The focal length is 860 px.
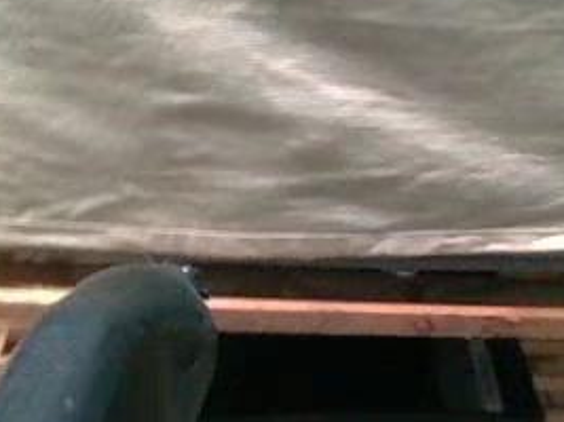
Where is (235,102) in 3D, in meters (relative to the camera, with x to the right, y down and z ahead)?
(-0.018, -0.044, 0.353)

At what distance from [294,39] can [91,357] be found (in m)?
0.28

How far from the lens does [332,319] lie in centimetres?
40.1

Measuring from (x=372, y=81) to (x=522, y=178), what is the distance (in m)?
0.09

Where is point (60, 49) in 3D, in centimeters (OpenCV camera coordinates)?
(-8.5, -6.2, 33.8)

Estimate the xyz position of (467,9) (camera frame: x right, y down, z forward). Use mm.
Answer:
(75, -81, 340)

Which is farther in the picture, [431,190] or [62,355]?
[431,190]

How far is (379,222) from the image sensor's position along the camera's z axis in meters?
0.39

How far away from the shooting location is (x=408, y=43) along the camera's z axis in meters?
0.34

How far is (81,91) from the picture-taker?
347 millimetres

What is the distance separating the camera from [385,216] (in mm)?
388

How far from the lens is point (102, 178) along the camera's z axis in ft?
1.21

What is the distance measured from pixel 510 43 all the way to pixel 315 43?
3.20 inches

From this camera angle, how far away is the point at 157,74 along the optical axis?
345 mm

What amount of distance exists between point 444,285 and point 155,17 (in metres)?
0.19

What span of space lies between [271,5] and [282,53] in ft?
0.07

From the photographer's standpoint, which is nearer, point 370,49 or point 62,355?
point 62,355

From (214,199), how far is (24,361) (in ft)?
1.00

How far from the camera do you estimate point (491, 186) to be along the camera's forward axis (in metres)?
0.39

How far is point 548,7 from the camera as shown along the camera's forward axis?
34.4 centimetres
